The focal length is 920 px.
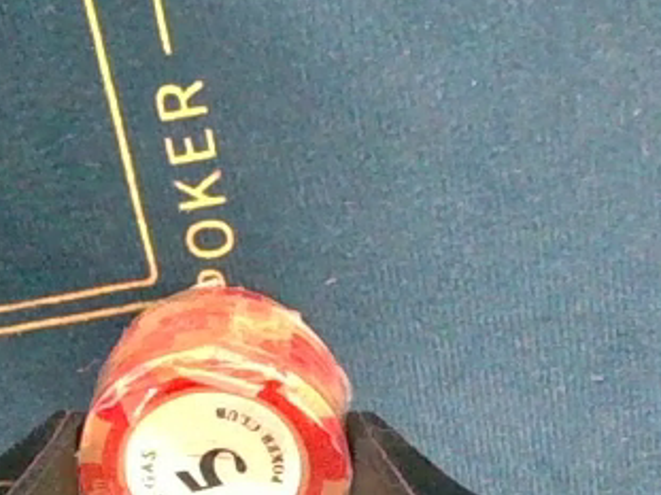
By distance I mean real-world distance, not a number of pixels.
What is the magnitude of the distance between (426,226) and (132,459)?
60 millimetres

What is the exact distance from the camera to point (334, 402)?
0.437ft

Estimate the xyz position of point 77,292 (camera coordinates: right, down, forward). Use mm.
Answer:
(-43, 8, 153)

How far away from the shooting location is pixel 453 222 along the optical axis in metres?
0.152

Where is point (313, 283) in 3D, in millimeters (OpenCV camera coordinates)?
(-3, 6, 155)

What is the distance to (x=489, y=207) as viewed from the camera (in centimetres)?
15.2

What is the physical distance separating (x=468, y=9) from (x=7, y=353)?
0.095 meters

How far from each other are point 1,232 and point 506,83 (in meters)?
0.085

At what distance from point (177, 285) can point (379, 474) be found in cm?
5.5

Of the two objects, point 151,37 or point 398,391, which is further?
point 398,391

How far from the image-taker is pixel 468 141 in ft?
0.485

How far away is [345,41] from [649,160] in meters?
0.052

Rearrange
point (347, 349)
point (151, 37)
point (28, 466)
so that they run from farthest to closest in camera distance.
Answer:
point (347, 349) > point (151, 37) > point (28, 466)

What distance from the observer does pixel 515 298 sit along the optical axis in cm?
15.8

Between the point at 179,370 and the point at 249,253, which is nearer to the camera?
the point at 179,370

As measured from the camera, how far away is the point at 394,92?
5.69 inches

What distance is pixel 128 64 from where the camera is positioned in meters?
0.140

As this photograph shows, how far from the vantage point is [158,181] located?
0.147 m

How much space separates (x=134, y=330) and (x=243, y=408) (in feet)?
0.080

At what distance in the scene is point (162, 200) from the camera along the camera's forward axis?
5.84 inches

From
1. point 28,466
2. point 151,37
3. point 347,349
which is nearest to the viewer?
point 28,466

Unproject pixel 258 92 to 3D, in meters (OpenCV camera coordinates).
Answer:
(-0.012, -0.024, 0.143)
